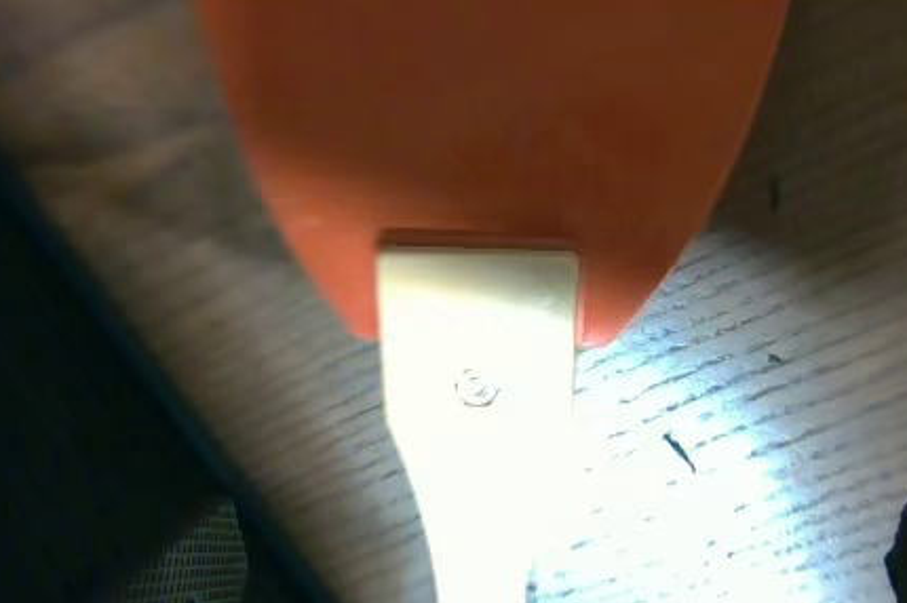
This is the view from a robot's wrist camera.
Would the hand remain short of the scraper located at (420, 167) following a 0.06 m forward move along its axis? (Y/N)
N
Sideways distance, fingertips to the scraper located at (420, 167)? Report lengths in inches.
Left by 0.6 in
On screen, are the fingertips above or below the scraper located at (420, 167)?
Below
